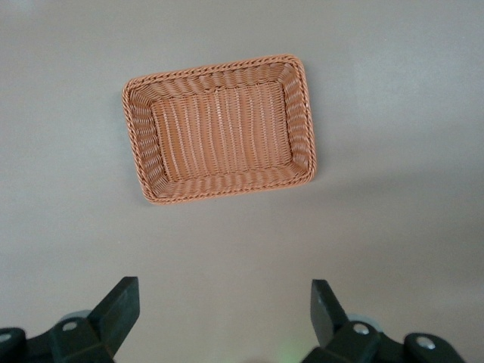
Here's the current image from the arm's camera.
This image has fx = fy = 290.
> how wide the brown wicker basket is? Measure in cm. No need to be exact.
24 centimeters, roughly.
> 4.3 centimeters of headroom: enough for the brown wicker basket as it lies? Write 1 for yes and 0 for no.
0
